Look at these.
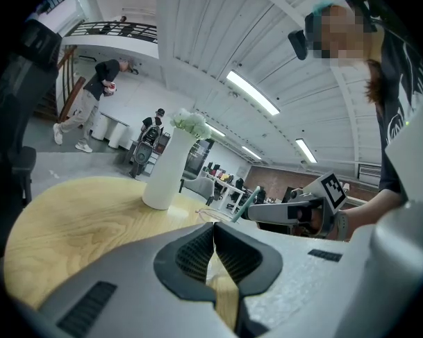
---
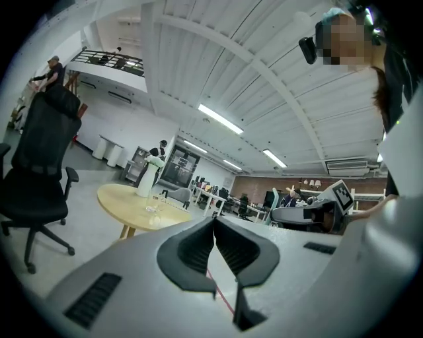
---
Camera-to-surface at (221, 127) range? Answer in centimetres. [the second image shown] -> 315 centimeters
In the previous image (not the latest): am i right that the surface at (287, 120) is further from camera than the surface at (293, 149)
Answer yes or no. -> no
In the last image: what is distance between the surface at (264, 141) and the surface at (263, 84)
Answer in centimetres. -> 196 centimeters
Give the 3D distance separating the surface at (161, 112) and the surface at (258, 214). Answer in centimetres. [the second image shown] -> 591 centimeters
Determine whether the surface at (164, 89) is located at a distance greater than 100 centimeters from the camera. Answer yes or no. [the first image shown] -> yes
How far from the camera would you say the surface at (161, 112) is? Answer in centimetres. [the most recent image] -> 350 centimeters
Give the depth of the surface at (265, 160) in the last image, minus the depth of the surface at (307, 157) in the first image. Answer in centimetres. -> 108 centimeters
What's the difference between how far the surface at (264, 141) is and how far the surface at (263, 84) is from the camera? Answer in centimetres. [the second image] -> 167 centimeters
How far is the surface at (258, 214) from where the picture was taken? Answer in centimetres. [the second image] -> 390 centimeters
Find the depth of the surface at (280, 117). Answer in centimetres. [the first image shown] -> 232 centimeters
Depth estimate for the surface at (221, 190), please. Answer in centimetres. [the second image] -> 418 centimeters
